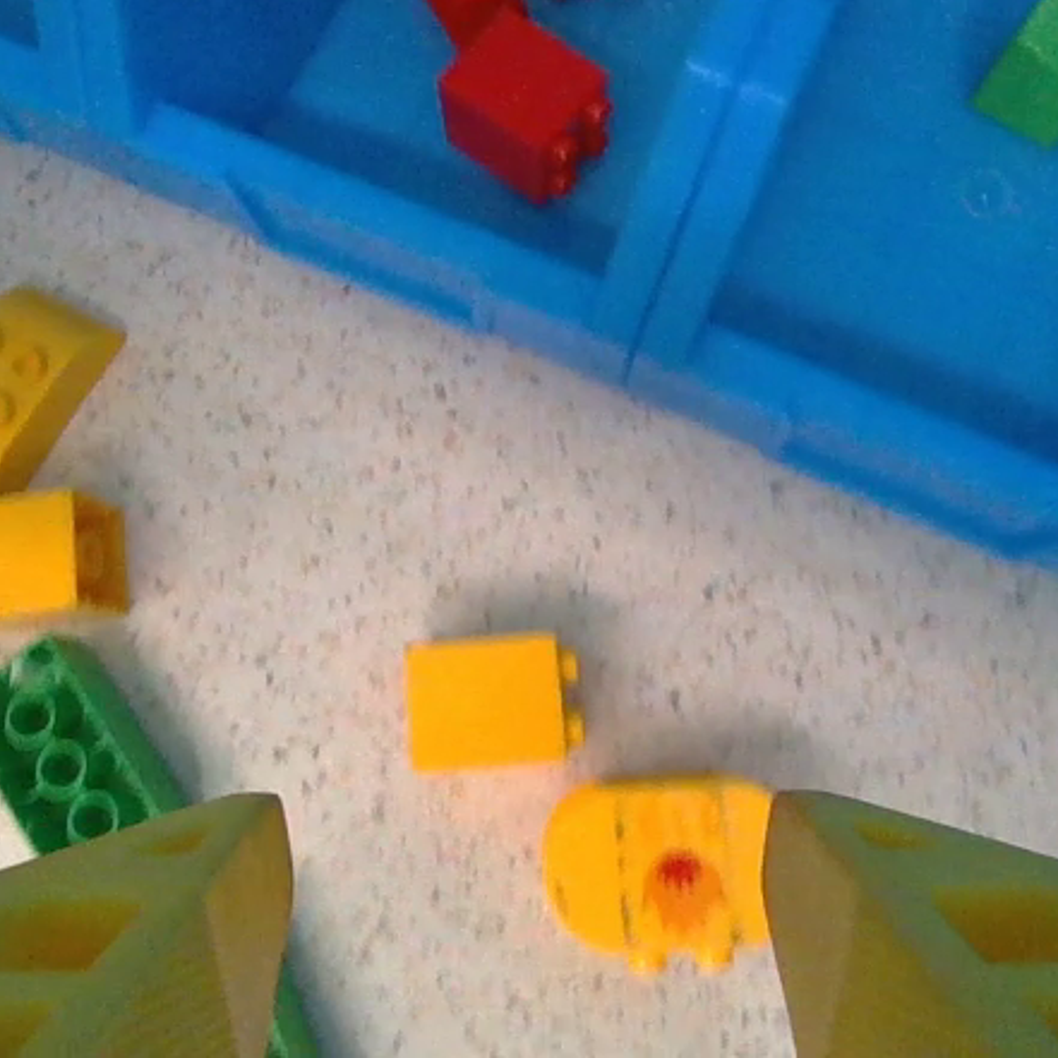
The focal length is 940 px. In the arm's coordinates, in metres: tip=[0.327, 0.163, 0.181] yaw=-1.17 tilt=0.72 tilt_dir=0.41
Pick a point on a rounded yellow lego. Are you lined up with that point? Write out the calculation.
Rounded yellow lego: at (665, 869)
Going straight down, the gripper lands at: (532, 779)
Gap right in the picture ≈ 0.031 m
Gap up in the picture ≈ -0.020 m
Picture right, in the arm's axes = (cos(yaw), sin(yaw)) = (cos(-1.17), sin(-1.17)) = (0.390, -0.921)
Picture up, in the arm's axes = (-sin(yaw), cos(yaw)) = (0.921, 0.390)
Move = gap right × picture right + gap up × picture up = 0.031 × (0.390, -0.921) + (-0.020) × (0.921, 0.390) = (-0.006, -0.036) m
Target = tip + move = (0.327, 0.163) + (-0.006, -0.036) = (0.321, 0.127) m
Length of the move = √((-0.006)² + (-0.036)²) = 0.036 m
Lined up (within 0.02 m)? 0.036 ≥ 0.02, so no
